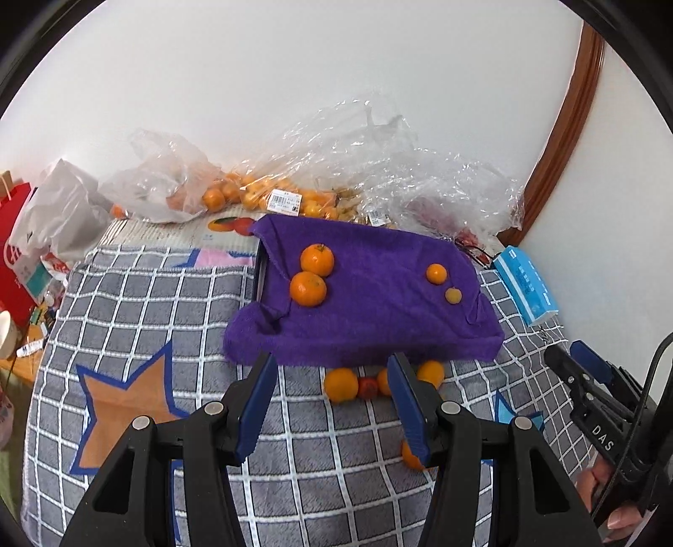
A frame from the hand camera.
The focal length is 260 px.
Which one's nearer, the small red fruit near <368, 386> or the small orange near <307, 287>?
The small red fruit is closest.
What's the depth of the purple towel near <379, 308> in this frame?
About 32 centimeters from the camera.
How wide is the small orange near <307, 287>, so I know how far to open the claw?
I'd say 4 centimeters.
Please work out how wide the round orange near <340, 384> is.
About 3 centimeters, judging by the image.
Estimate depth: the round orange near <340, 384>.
23 centimeters or so.
